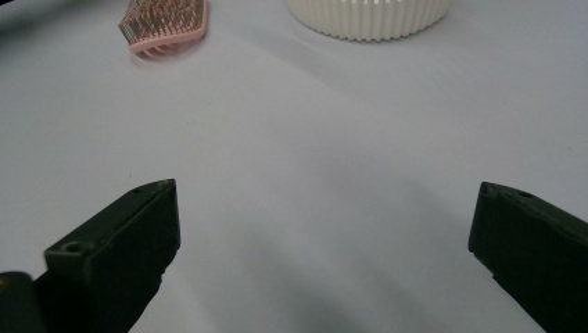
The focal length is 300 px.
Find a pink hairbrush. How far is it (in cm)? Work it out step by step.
Location: (162, 24)
Edges: (119, 27), (205, 27)
Apparent size = 205 - 119 = 86 px
Actual size ≈ 8.5 cm
Depth = focal length × actual size / apparent size = 300 × 8.5 / 86 = 29.7 cm
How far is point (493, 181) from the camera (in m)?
0.151
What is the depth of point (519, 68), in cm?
19.6
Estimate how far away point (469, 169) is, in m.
0.157
